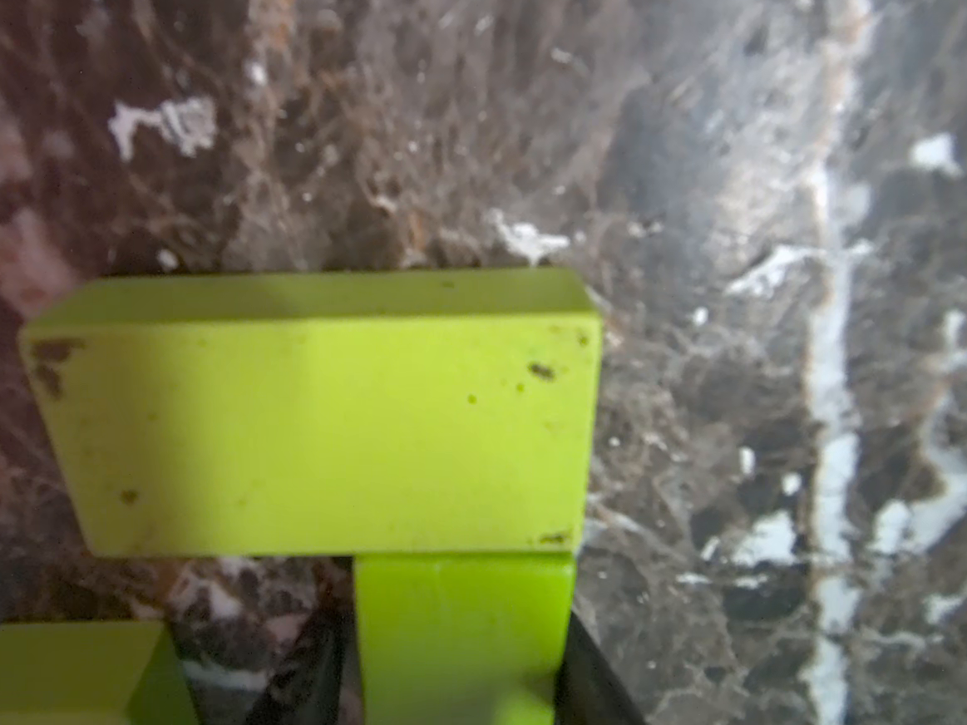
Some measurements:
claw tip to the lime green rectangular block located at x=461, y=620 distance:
1 inch
